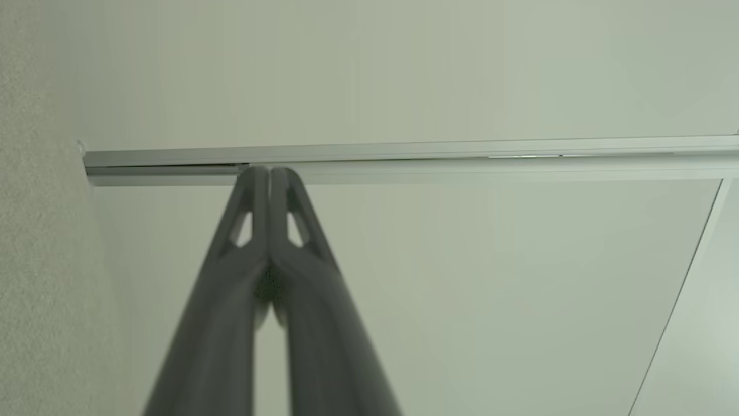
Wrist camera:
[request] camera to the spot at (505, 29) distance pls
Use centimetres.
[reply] Approx. 67.4 centimetres
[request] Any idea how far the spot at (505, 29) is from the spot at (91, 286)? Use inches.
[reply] Approx. 23.4 inches
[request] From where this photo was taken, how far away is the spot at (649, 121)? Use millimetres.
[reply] Approx. 757 millimetres
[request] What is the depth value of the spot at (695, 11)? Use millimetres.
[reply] Approx. 688 millimetres
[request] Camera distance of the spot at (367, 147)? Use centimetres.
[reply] Approx. 72.1 centimetres
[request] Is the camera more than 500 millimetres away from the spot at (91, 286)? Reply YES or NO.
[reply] NO
